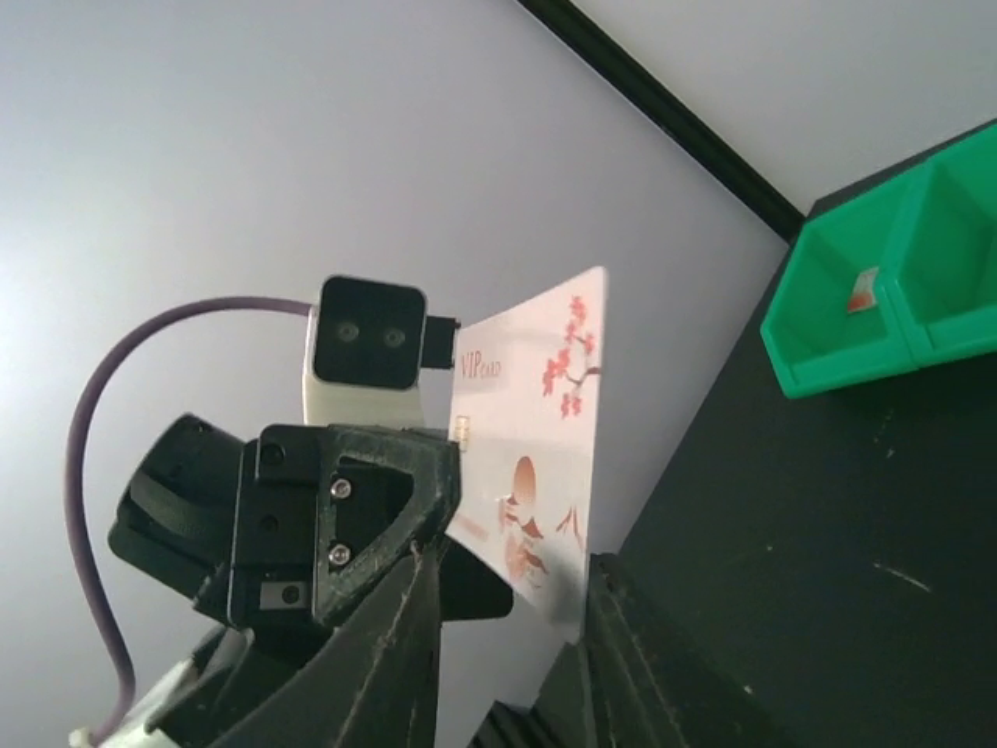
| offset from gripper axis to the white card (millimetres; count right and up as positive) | [+3, +23] |
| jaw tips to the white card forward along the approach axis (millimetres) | 30 |
